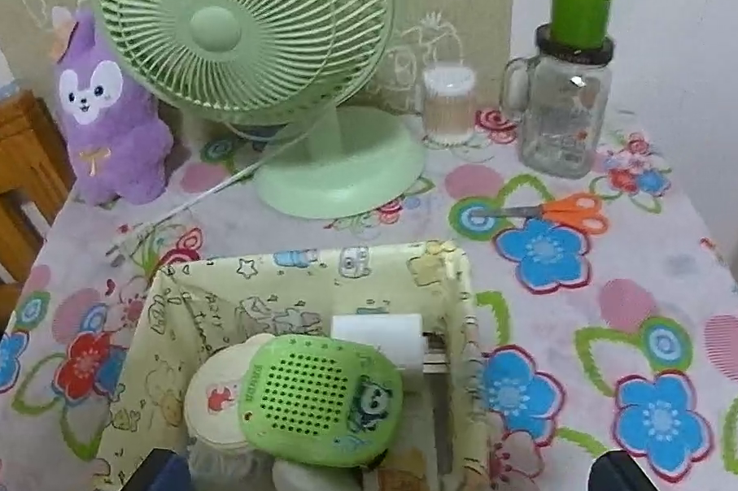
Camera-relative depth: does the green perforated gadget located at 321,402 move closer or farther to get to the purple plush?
Farther.

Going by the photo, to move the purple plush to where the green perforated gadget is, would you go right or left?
Right.

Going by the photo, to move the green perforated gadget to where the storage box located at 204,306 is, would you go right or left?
Left.

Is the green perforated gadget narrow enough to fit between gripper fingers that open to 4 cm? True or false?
False.

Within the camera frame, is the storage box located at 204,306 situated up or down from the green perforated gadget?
Up.

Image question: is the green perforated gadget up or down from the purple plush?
Down.

